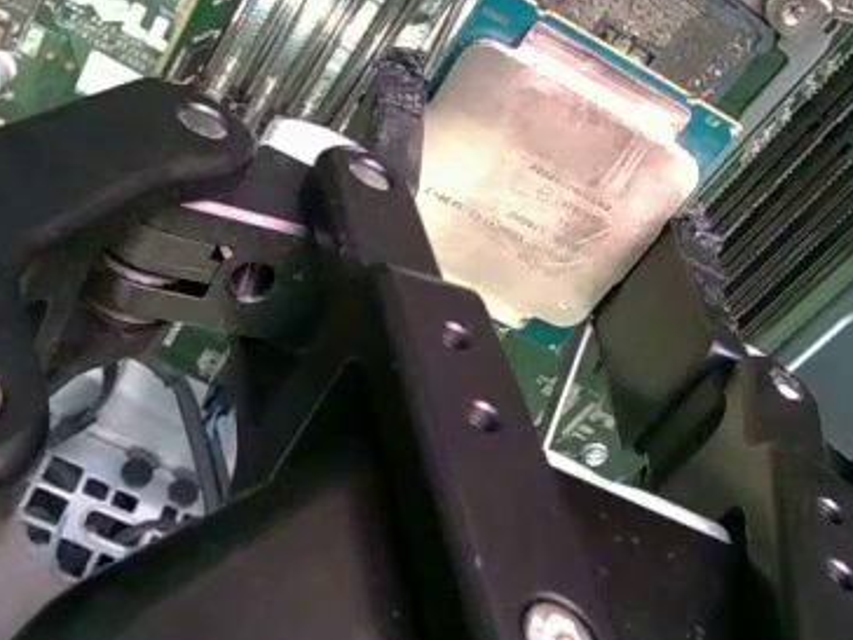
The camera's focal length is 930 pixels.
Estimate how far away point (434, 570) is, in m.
0.066
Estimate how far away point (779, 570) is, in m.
0.083
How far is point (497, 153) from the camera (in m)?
0.141
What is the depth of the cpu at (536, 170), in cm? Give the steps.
Physical size ≈ 4.2 cm
Edges: (425, 105), (651, 239)
Size in pixels = √((651 - 425)² + (239 - 105)²) = 263 px
Depth = focal length × physical size / size in pixels = 930 × 4.2 / 263 = 14.9 cm
